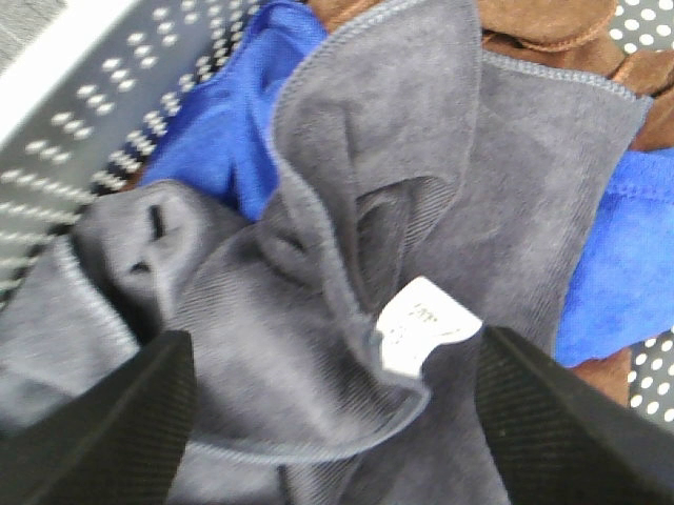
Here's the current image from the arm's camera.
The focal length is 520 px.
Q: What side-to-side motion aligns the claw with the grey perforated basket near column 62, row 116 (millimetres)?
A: Left 74 millimetres
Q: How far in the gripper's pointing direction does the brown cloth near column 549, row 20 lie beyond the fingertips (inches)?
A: About 5.8 inches
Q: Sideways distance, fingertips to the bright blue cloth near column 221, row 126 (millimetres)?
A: Left 46 millimetres
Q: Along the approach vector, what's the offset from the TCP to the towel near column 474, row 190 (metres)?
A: About 0.109 metres
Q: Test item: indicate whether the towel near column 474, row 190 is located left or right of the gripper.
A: Right
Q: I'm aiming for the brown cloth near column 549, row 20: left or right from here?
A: Right
